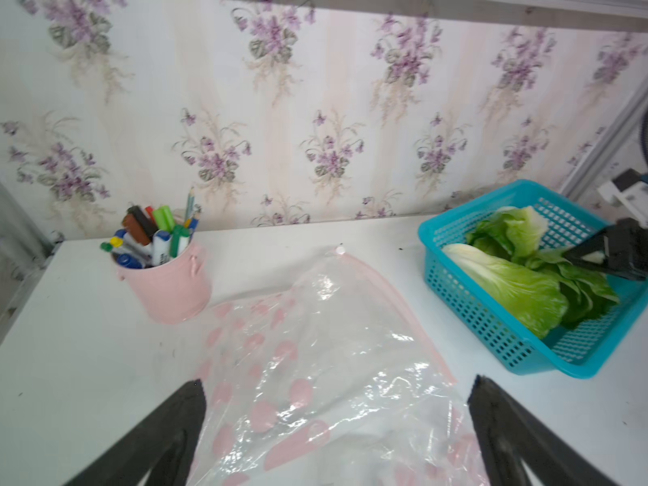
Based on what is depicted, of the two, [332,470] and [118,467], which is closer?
[118,467]

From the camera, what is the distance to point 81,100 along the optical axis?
15.18 inches

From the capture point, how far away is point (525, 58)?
474 mm

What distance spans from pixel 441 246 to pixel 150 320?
478 millimetres

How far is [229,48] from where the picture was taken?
38.2cm

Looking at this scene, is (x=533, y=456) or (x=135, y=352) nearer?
(x=533, y=456)

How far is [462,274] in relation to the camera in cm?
36.6

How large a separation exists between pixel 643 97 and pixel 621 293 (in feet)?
1.511

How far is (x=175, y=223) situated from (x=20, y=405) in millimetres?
252

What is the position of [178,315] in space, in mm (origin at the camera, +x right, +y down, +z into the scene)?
(-204, 96, 401)

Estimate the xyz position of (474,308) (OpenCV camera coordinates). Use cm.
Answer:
(21.9, 8.9, 38.5)

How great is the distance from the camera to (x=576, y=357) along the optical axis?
0.315 metres

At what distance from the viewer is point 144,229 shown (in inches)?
14.23

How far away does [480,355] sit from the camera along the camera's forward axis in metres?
0.398

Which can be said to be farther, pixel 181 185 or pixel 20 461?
pixel 181 185

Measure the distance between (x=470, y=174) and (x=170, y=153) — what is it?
0.617m

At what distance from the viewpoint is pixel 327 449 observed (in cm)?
31.6
